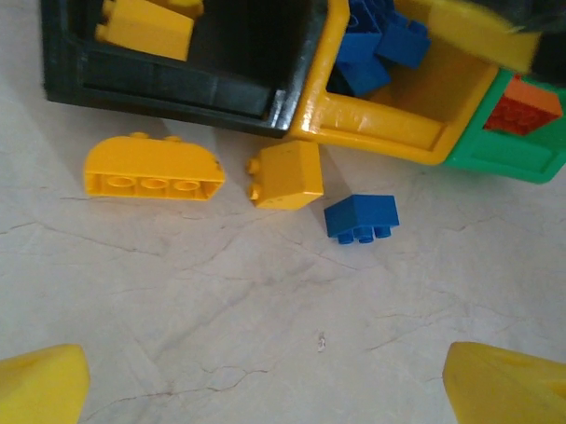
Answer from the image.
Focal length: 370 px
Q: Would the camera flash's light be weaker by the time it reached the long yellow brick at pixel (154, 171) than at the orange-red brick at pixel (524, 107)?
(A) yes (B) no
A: B
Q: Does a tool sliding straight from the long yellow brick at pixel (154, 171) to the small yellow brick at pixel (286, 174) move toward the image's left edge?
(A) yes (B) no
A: B
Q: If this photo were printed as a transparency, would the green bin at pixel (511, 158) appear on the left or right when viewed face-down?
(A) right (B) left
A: B
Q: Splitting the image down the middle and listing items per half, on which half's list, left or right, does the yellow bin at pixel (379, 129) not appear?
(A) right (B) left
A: B
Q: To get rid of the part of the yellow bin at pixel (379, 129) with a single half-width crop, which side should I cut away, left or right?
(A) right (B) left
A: A
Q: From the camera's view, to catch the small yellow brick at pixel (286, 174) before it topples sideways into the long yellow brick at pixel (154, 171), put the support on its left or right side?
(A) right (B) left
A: B
